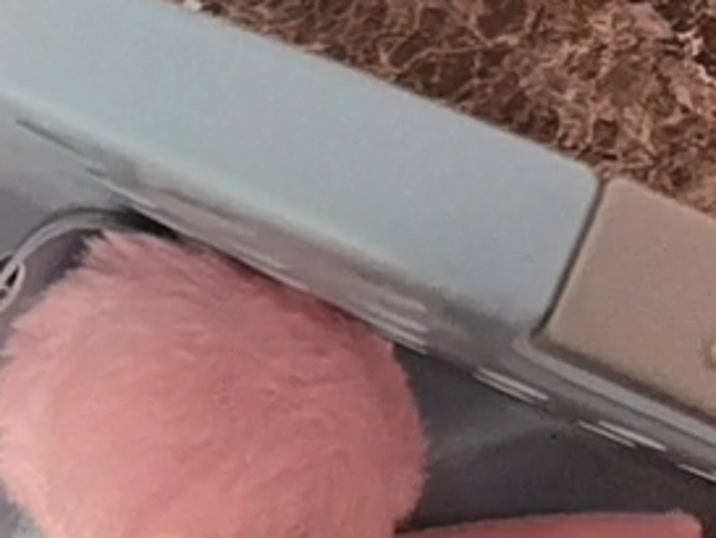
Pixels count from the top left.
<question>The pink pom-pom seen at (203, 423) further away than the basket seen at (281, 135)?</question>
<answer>Yes.</answer>
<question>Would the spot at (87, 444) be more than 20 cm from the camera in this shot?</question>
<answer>No.</answer>
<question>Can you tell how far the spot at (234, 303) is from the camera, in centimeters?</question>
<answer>10.3 cm.</answer>
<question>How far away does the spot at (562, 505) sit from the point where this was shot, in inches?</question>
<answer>5.1 in.</answer>
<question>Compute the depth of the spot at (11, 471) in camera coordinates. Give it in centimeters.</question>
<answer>10.8 cm.</answer>
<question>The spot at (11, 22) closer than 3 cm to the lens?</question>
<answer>No.</answer>
